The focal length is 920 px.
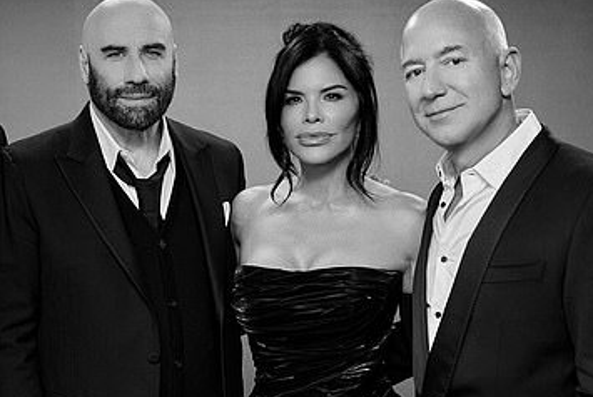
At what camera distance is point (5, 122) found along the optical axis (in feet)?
15.8

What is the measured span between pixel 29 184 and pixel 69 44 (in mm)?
3057

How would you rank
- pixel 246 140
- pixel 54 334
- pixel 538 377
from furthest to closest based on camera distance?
pixel 246 140
pixel 54 334
pixel 538 377

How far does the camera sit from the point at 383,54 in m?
5.03

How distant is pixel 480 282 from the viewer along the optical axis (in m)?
1.62

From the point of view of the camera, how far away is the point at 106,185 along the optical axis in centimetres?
196

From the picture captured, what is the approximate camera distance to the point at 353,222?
2190mm

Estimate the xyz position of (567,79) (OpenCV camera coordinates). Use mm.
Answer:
(1449, -637, 5116)

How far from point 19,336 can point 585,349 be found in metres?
1.11

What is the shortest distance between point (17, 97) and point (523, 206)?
374 cm

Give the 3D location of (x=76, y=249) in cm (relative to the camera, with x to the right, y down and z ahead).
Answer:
(-46, 11, 191)

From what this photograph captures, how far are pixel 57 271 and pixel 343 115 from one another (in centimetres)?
74

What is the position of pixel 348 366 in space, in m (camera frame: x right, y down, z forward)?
(0.12, 0.37, 2.05)

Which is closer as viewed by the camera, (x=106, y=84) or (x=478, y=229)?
(x=478, y=229)

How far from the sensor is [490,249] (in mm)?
1621

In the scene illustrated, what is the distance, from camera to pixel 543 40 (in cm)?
509

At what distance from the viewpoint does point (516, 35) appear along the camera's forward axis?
5.08 metres

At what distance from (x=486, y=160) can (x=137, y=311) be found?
0.77m

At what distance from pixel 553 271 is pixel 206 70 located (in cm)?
358

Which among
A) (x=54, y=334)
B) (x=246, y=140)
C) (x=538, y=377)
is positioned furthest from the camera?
(x=246, y=140)

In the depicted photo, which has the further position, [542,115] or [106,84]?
[542,115]

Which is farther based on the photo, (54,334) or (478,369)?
(54,334)

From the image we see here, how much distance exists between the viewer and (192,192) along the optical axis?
208cm
